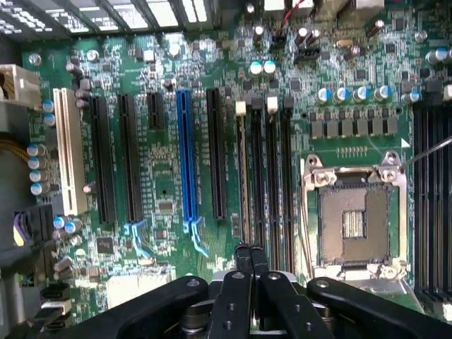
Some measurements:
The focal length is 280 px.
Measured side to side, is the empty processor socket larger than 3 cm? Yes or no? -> yes
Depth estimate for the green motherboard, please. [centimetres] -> 20.1 cm
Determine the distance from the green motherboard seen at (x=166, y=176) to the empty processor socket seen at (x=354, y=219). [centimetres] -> 13.8 cm
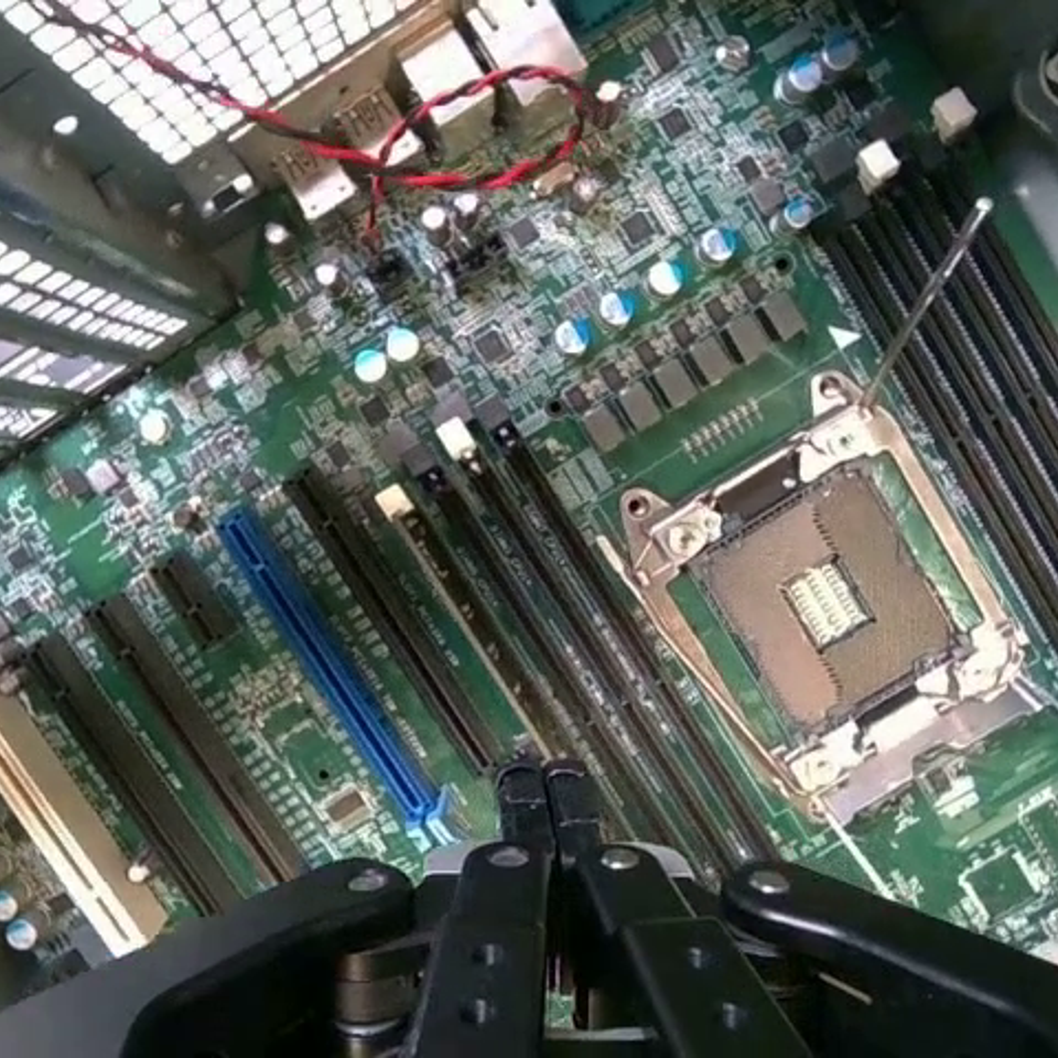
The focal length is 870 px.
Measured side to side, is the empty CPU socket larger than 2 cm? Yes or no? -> yes
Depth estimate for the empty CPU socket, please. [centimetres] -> 22.2 cm
